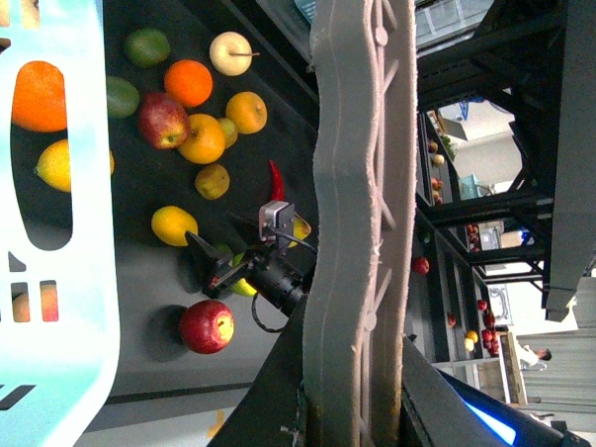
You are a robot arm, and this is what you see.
The Euclidean distance from the lemon at pixel (x=174, y=224) to the spot at (x=35, y=352) measures 373 mm.
Of the pair the spot at (x=140, y=93) and the spot at (x=35, y=352), the one farther out is the spot at (x=140, y=93).
Taking depth into account, the spot at (x=572, y=209) and the spot at (x=179, y=139) are 742 mm apart.
Of the lemon at pixel (x=174, y=224) and the spot at (x=379, y=131), nearest the camera position is the spot at (x=379, y=131).
Measured from the camera, the spot at (x=572, y=209) is 761 mm away.
For the spot at (x=179, y=139) versus the spot at (x=354, y=261), closer to the camera is the spot at (x=354, y=261).
In camera coordinates, the spot at (x=568, y=197) has a depth of 706 mm.
